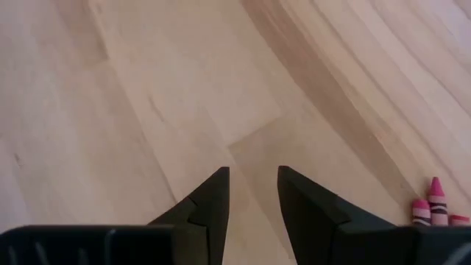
<question>From the camera's view, if the gripper moved a little rightward, would the space between it and the pink crayon @ (458,220) get larger or smaller?</question>
<answer>Smaller</answer>
<question>Which side of centre would the pink crayon @ (458,220) appear on in a copy of this photo wrongly mirrored left-to-right twice, right or left?</question>
<answer>Right</answer>
<question>If the magenta crayon @ (421,207) slid straight away from the gripper, which way would it move across this image, left or right?</question>
<answer>Right</answer>
